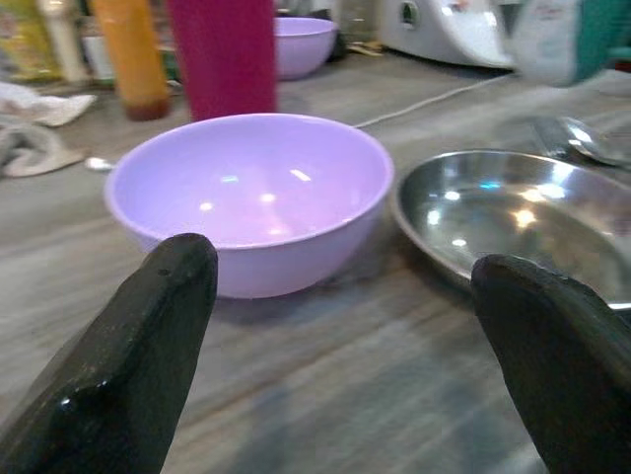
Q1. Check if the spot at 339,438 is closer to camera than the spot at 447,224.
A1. yes

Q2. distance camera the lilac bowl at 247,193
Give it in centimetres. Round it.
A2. Its depth is about 25cm.

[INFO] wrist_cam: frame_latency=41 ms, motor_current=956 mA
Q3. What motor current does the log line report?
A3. 956 mA

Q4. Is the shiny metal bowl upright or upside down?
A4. Upright

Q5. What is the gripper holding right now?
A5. Nothing

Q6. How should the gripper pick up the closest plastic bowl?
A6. Pinch its rim gently and keep it level

